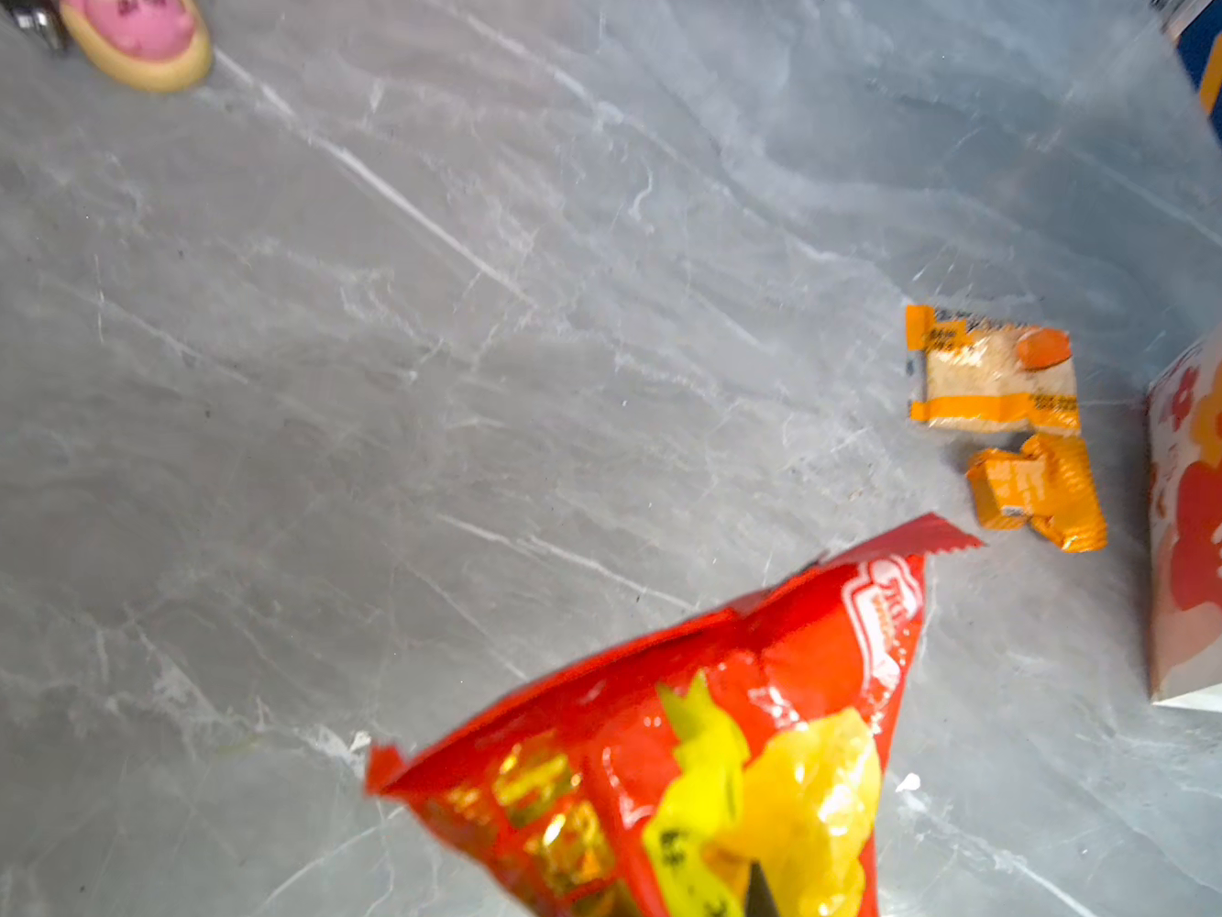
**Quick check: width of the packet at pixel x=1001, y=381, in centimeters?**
It's about 8.1 cm across.

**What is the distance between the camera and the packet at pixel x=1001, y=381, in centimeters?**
It's 36.0 cm away.

